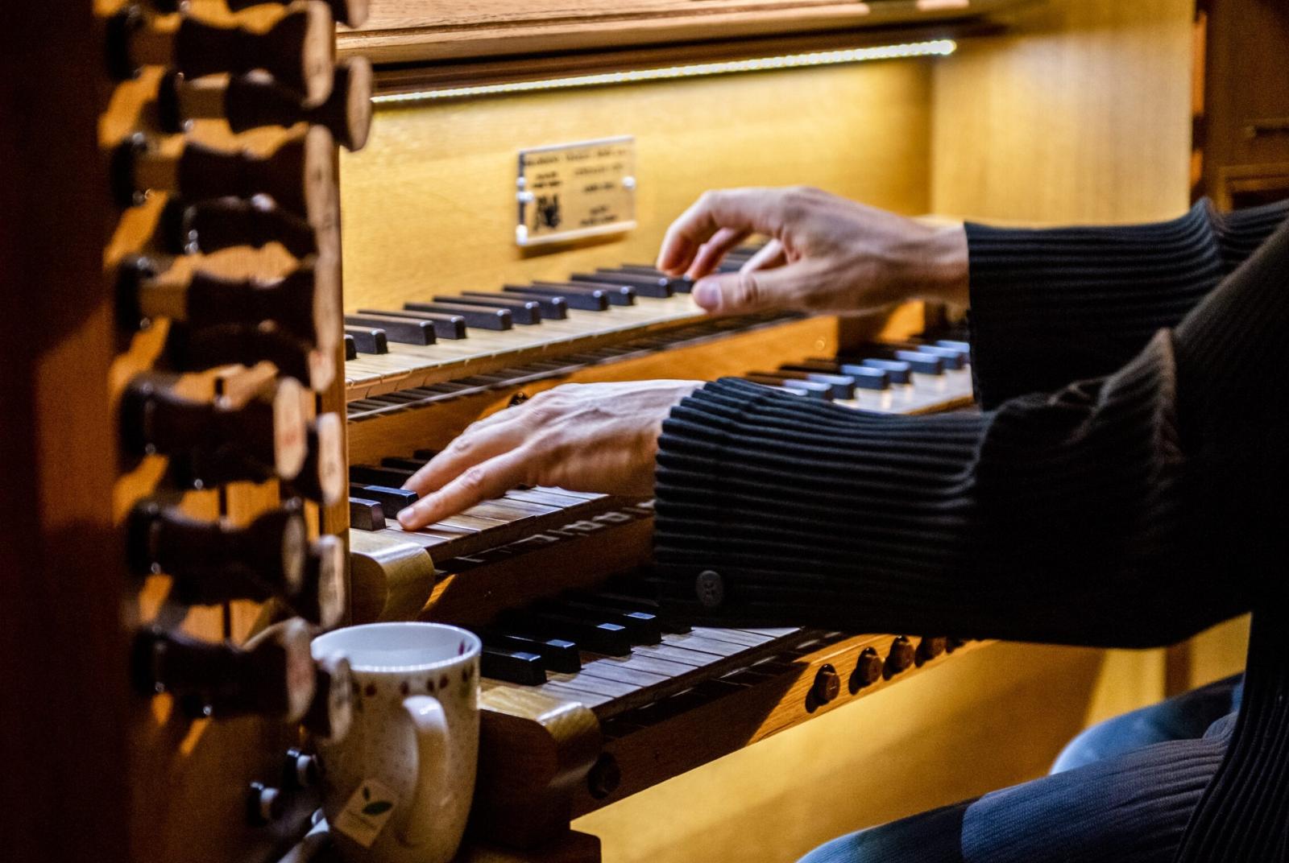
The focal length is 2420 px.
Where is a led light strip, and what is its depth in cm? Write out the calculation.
Position in the image: (687, 70)
Edge pixels: (373, 101), (955, 44)
Size in pixels = sqrt((955 - 373)**2 + (101 - 44)**2) = 585 px
True size ~ 48.0 cm
Depth = focal length * true size / size in pixels = 2420 * 48.0 / 585 = 198.6 cm
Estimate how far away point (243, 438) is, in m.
1.085
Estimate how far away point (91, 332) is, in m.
1.070
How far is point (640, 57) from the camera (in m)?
1.774
